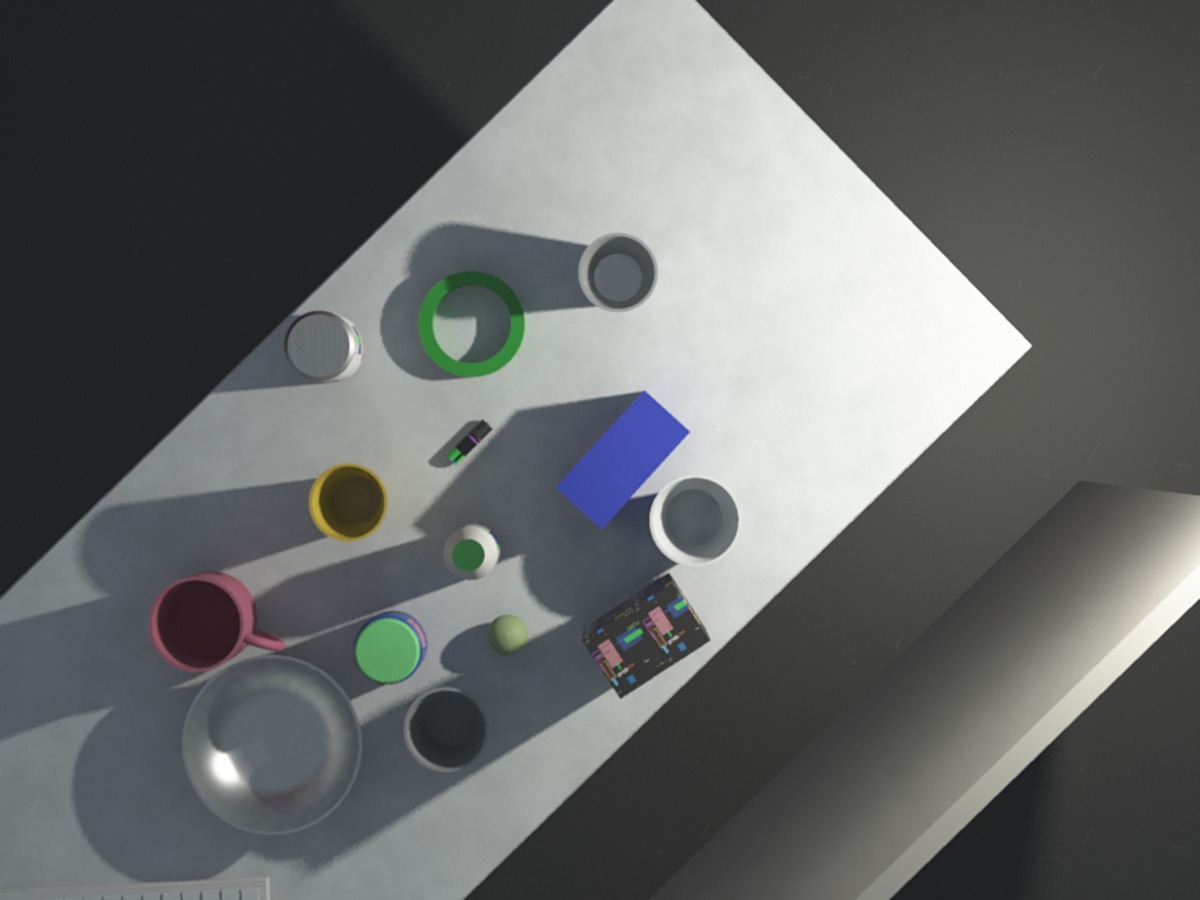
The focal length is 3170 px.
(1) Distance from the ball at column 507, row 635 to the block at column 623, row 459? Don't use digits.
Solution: twenty-one centimetres
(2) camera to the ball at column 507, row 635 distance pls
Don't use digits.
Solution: three hundred three centimetres
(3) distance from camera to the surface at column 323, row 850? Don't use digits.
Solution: three hundred seven centimetres
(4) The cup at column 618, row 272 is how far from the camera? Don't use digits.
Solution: three hundred six centimetres
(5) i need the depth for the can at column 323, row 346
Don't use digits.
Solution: two hundred ninety-four centimetres
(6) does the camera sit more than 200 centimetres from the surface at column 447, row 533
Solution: yes
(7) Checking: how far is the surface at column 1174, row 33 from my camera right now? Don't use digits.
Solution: three hundred seventy-nine centimetres
